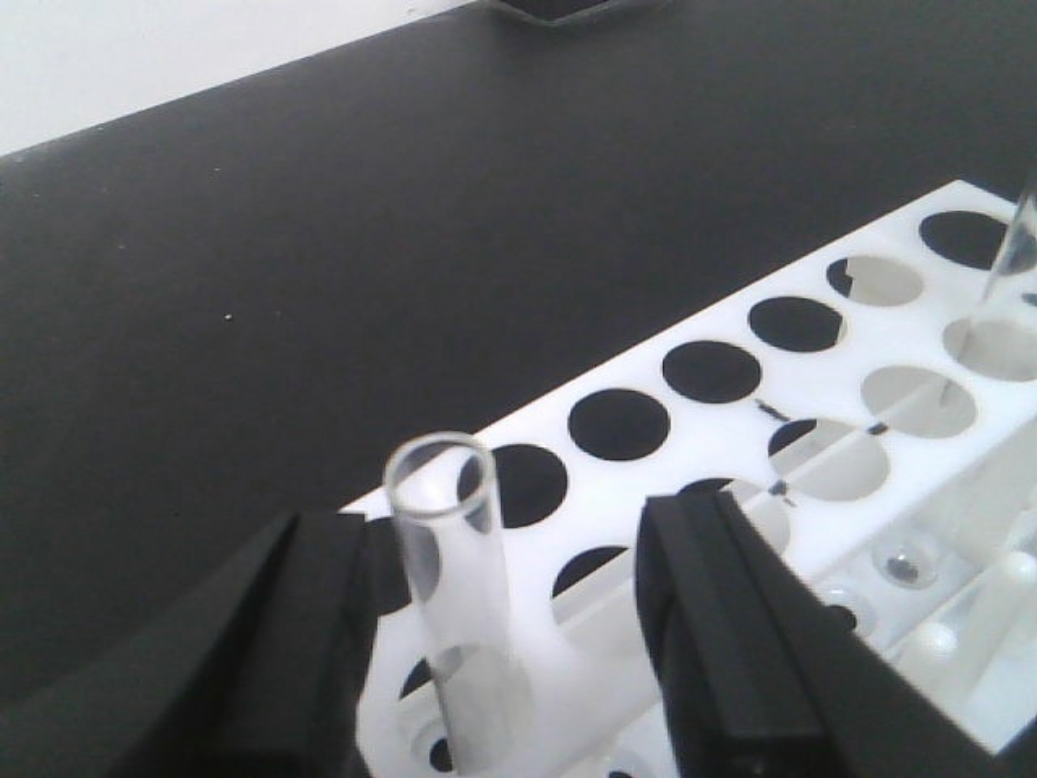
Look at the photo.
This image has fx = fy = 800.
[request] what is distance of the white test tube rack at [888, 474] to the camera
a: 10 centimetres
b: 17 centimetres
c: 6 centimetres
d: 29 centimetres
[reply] b
